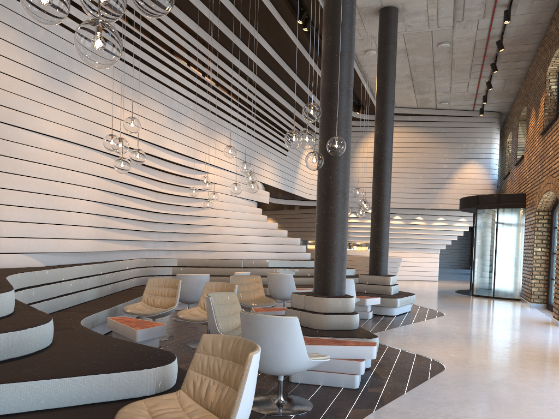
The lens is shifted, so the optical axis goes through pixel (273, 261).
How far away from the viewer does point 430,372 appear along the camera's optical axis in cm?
502

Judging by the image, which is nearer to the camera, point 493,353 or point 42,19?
point 42,19

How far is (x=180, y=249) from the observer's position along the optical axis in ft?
32.9

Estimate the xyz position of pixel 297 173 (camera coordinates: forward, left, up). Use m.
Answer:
(15.78, -0.78, 2.90)

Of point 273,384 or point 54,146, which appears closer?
point 273,384

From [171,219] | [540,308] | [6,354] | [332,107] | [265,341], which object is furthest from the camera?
[540,308]

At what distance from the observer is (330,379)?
438 cm

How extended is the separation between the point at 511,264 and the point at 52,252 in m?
11.1

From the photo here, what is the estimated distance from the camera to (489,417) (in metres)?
3.71

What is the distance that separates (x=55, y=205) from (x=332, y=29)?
3.95 metres

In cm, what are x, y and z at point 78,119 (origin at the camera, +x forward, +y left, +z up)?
(637, 258, 188)

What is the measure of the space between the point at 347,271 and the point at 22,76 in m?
8.00

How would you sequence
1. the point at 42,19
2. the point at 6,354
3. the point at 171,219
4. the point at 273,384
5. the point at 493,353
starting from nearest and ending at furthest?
the point at 42,19
the point at 6,354
the point at 273,384
the point at 493,353
the point at 171,219

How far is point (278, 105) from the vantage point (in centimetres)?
1377

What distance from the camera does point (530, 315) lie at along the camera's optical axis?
9.65 m

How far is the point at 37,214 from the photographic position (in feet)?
19.0

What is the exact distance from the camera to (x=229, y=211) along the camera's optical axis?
35.0ft

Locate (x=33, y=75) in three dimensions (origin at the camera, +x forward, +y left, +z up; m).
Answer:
(5.66, 2.82, 2.19)

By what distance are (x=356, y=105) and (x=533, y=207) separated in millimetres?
7303

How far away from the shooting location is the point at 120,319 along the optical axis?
5.45m

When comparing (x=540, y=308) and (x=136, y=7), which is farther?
(x=540, y=308)

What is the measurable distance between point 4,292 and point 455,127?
55.2ft

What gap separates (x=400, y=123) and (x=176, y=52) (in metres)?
10.5
